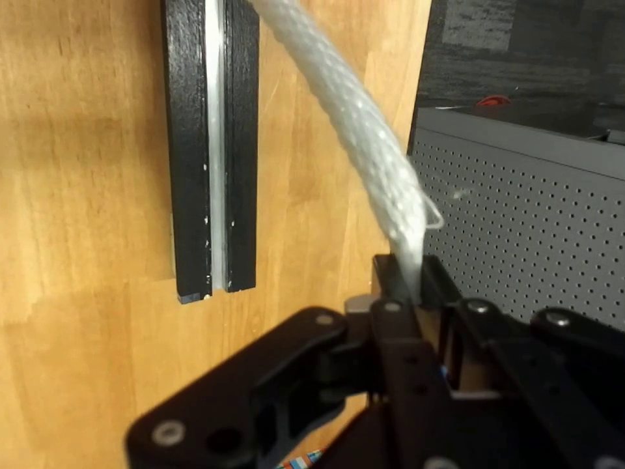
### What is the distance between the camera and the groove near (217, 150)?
Approx. 37.0 centimeters.

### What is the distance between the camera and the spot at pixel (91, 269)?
Approx. 41.2 centimeters.

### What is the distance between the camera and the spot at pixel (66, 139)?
Approx. 36.7 centimeters.

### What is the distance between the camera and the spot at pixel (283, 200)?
Approx. 48.1 centimeters.

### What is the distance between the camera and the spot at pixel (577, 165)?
Approx. 87.7 centimeters.

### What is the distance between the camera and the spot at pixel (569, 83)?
Approx. 175.0 centimeters.

